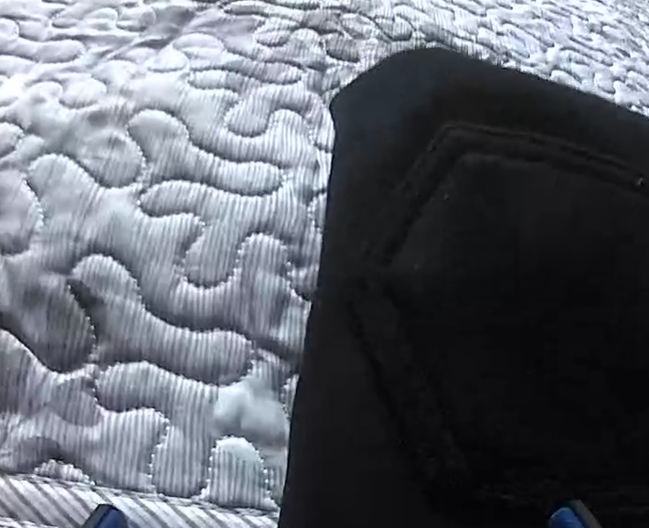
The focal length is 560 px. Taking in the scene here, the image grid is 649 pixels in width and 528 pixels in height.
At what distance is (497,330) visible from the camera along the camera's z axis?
131mm

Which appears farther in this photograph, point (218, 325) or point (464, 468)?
point (218, 325)

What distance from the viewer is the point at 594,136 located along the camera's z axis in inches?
5.74

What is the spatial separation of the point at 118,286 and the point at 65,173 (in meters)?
0.050

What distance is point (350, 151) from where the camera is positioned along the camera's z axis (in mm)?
155

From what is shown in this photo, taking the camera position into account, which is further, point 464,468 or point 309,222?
point 309,222

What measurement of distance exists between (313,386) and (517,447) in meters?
0.051

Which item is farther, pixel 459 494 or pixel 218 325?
pixel 218 325

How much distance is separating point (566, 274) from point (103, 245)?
137 millimetres

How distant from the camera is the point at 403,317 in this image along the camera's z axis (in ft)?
0.434

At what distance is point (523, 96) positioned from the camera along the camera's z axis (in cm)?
15.0

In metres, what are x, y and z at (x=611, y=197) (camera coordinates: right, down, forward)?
(0.078, -0.021, 0.140)

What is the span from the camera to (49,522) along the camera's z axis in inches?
4.99

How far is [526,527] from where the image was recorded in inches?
4.56

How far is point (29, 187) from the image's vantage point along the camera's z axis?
0.174m

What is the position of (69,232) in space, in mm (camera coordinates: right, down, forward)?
(-82, -12, 169)

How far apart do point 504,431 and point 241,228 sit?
10.6cm

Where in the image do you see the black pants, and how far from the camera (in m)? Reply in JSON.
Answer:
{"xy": [569, 370], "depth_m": 0.128}
